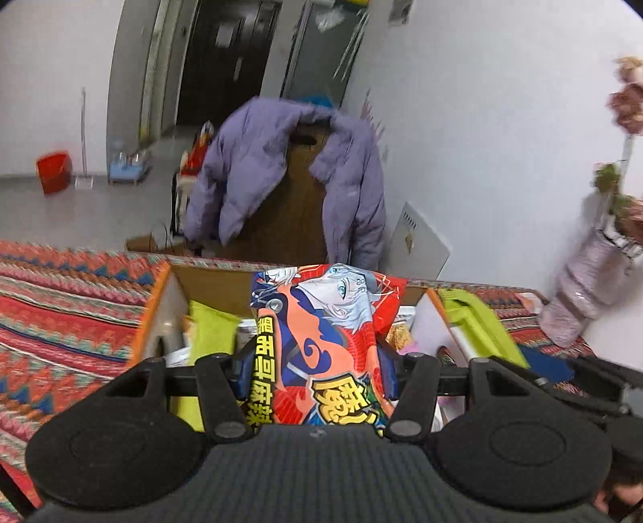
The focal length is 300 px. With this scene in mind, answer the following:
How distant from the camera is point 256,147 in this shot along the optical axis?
889 millimetres

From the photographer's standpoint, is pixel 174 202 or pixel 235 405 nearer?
pixel 235 405

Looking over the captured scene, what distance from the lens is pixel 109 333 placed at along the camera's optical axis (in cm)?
27.4

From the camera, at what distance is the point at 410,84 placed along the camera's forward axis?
136.2 centimetres

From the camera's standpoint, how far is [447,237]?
108.9 cm

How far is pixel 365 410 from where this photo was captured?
10.8cm

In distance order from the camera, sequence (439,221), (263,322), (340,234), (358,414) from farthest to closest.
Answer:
(439,221)
(340,234)
(263,322)
(358,414)

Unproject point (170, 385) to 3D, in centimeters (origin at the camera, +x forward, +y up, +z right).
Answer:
(8.8, -4.0, -5.1)

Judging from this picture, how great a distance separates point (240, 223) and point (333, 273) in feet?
2.977

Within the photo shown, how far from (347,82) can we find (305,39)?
22.30 inches

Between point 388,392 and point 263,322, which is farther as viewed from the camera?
point 263,322

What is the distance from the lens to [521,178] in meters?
0.736

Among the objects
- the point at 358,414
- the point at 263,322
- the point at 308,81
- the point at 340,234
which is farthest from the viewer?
the point at 308,81

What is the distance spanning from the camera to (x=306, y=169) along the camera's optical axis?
3.154 feet

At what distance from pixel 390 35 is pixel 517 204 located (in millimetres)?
1635

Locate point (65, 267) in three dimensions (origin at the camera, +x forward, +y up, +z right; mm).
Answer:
(321, 1, -370)

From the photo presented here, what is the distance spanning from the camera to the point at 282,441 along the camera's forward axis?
2.20 inches

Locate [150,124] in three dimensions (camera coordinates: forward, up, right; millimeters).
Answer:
(2912, 1734, -2046)

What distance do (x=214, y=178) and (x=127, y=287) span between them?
0.750 m

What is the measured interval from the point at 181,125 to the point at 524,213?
446.8cm

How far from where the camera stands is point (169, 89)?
311.6 cm

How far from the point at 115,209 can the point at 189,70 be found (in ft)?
9.284
